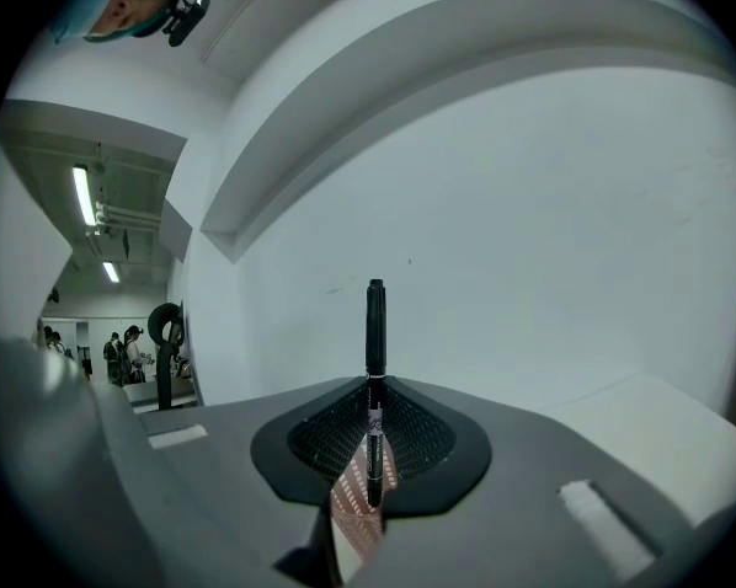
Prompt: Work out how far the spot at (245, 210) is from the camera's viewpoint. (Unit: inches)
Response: Estimated at 25.5 in.

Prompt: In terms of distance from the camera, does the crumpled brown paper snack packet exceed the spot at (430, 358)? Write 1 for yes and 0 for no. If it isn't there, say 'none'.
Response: none

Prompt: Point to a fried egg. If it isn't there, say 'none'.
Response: none

